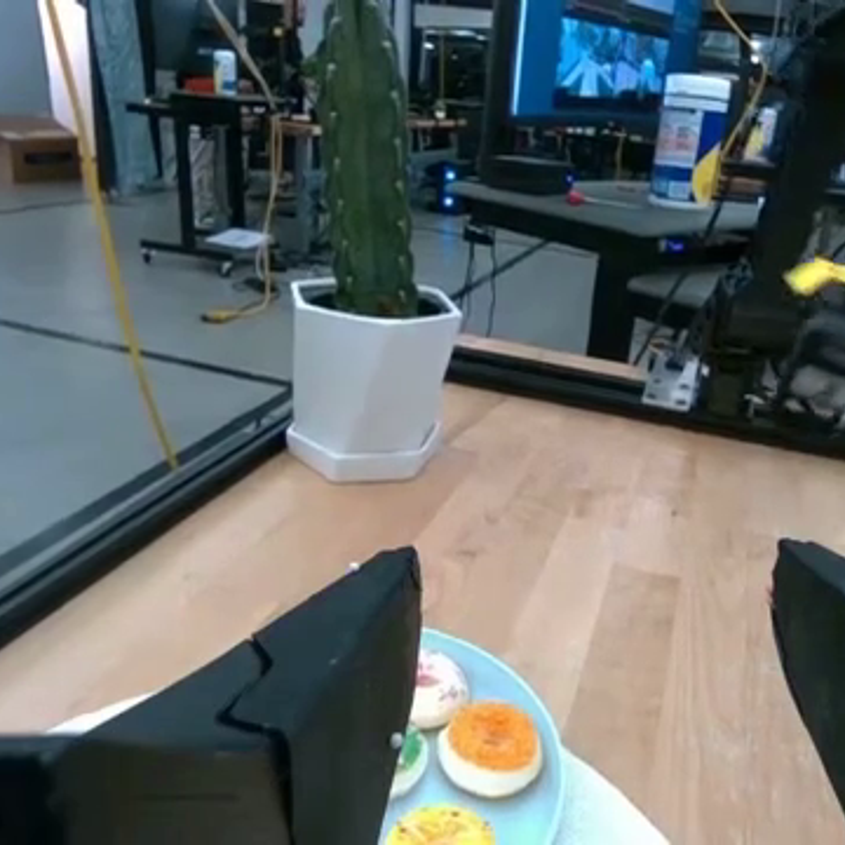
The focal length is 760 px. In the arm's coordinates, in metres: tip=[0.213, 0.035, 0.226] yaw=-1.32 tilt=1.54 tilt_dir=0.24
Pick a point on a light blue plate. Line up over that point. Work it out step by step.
Light blue plate: pixel (522, 808)
Spot straight below the gripper: below the image
Error right in the image ~ 0.017 m
Error up in the image ~ 0.161 m
Image right, in the arm's axes = (cos(yaw), sin(yaw)) = (cos(-1.32), sin(-1.32)) = (0.248, -0.969)
Image up, in the arm's axes = (-sin(yaw), cos(yaw)) = (0.969, 0.248)
Move = error right * image right + error up * image up = 0.017 * (0.248, -0.969) + 0.161 * (0.969, 0.248) = (0.160, 0.023) m
Goal = tip + move = (0.213, 0.035) + (0.160, 0.023) = (0.373, 0.058) m
Length of the move = sqrt(0.160**2 + 0.023**2) = 0.162 m
Lined up before the move (within 0.02 m)? 0.162 >= 0.02, so no
